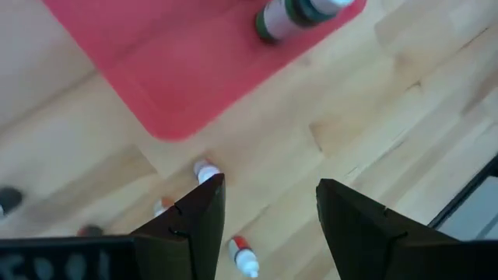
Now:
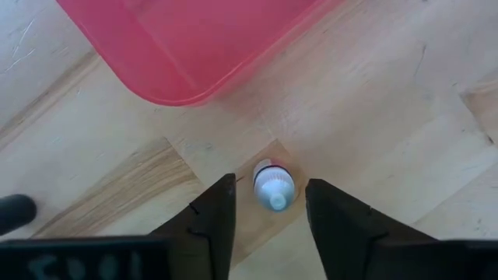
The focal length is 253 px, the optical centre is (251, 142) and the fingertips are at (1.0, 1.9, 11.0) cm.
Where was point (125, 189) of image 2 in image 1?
[101, 180]
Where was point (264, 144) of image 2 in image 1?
[201, 150]
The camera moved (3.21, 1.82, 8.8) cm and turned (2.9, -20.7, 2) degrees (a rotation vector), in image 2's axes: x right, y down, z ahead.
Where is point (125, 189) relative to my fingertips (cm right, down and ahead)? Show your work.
Same point in image 1: (101, 180)
Lens distortion: small
With the camera's turn undone = (101, 180) rotated by (-2.9, 20.7, -2) degrees = (207, 191)
Shift in x = 207 - 125 = 82 px
Pixels from centre = 207 - 251 = -44 px
Depth = (focal length * move right - pixels from centre * move ahead) / shift = (253 * 3.21 - (-44) * 8.8) / 82 = (812.13 - (-387.2)) / 82 = 1199.33 / 82 = 14.6 cm
Right of the camera = (x - centre x) * depth / focal length = (125 - 251) * 14.6 / 253 = -7.3 cm
Down from the camera = (y - centre y) * depth / focal length = (189 - 142) * 14.6 / 253 = 2.7 cm
Offset = (right, down, depth) - fingertips = (-7.3, 2.7, 14.6) - (1.0, 1.9, 11.0) = (-8.3, 0.8, 3.6) cm
Between the fingers? no
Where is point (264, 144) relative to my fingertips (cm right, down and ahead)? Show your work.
Same point in image 1: (201, 150)
Lens distortion: small
With the camera's turn undone = (201, 150) rotated by (-2.9, 20.7, -2) degrees = (294, 163)
Shift in x = 294 - 264 = 30 px
Pixels from centre = 294 - 251 = 43 px
Depth = (focal length * move right - pixels from centre * move ahead) / shift = (253 * 3.21 - 43 * 8.8) / 30 = (812.13 - 378.4) / 30 = 433.73 / 30 = 14.5 cm
Right of the camera = (x - centre x) * depth / focal length = (264 - 251) * 14.5 / 253 = 0.7 cm
Down from the camera = (y - centre y) * depth / focal length = (144 - 142) * 14.5 / 253 = 0.1 cm
Offset = (right, down, depth) - fingertips = (0.7, 0.1, 14.5) - (1.0, 1.9, 11.0) = (-0.3, -1.8, 3.5) cm
Between the fingers? no
